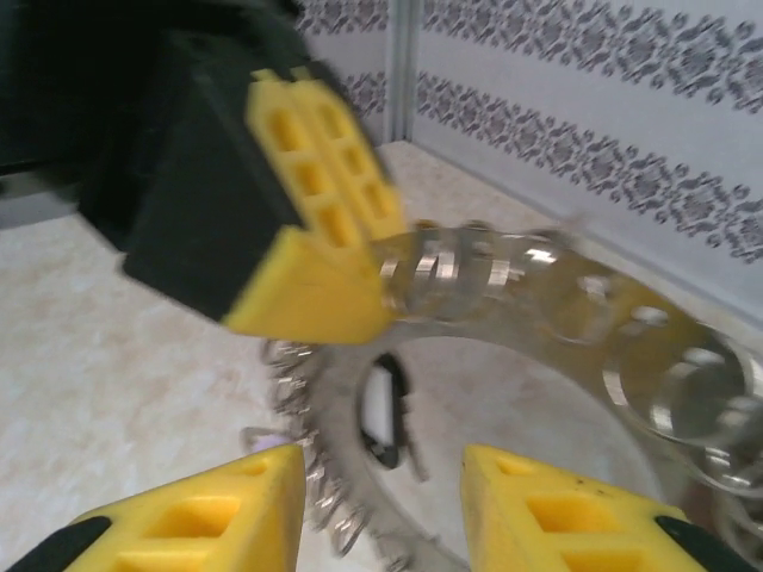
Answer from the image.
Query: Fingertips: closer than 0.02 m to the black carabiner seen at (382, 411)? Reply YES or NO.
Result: NO
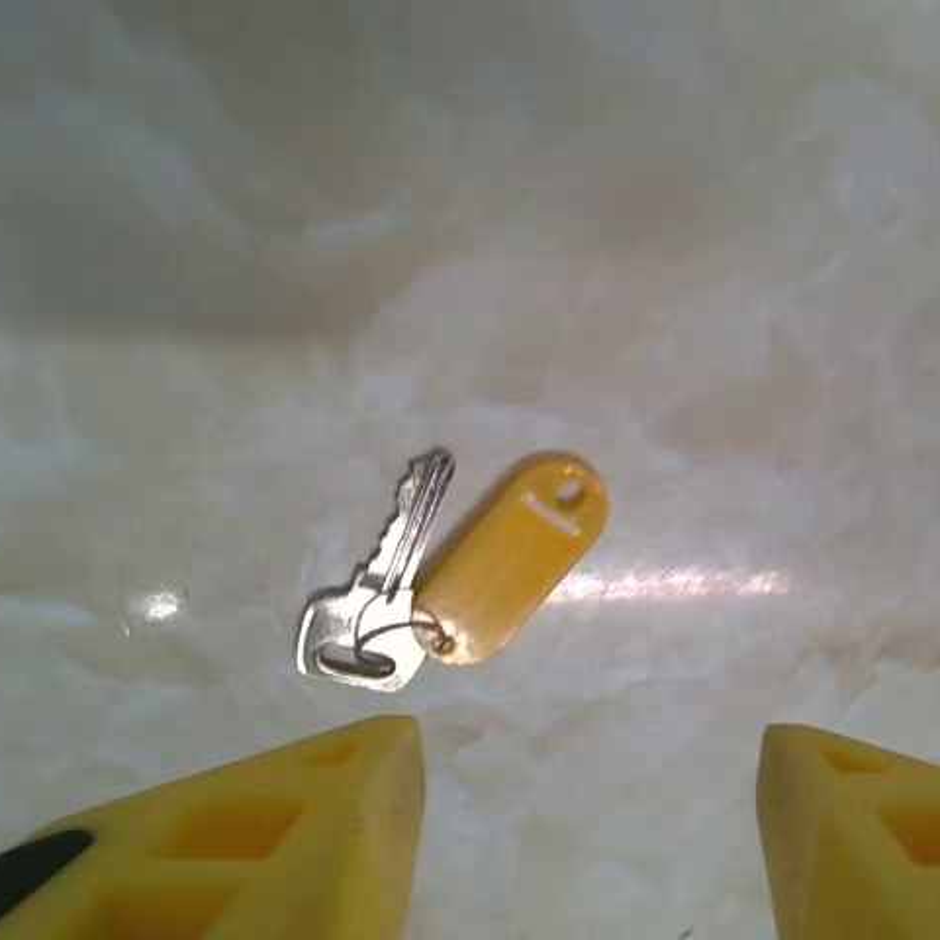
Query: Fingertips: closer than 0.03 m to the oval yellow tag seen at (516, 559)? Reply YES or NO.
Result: NO
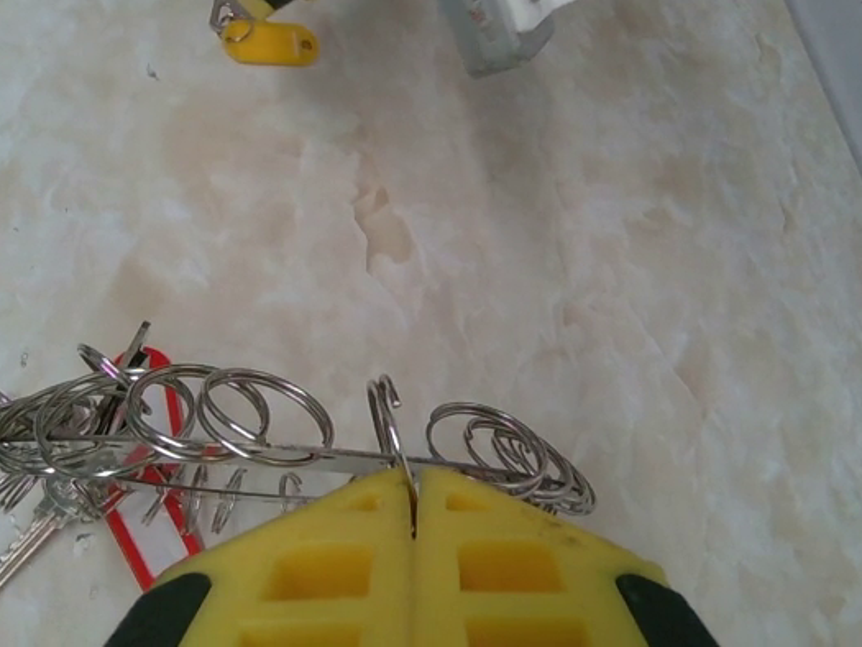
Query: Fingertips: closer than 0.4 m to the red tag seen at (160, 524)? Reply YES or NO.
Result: YES
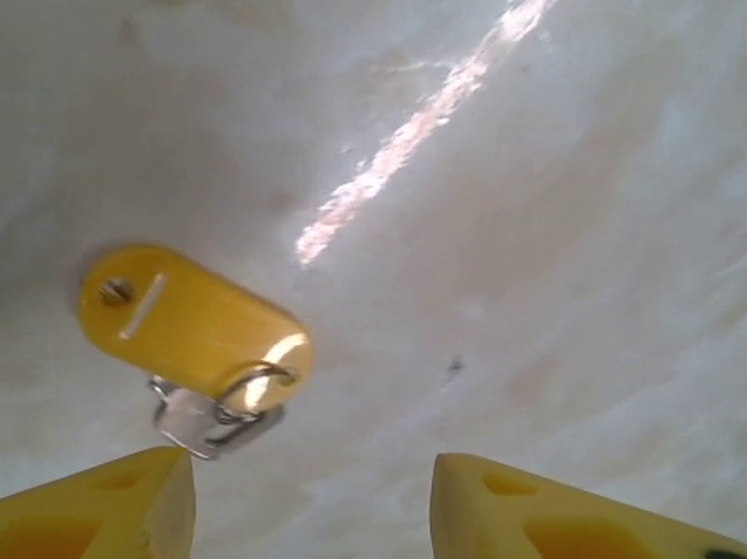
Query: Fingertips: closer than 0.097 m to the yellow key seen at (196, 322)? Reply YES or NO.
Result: YES
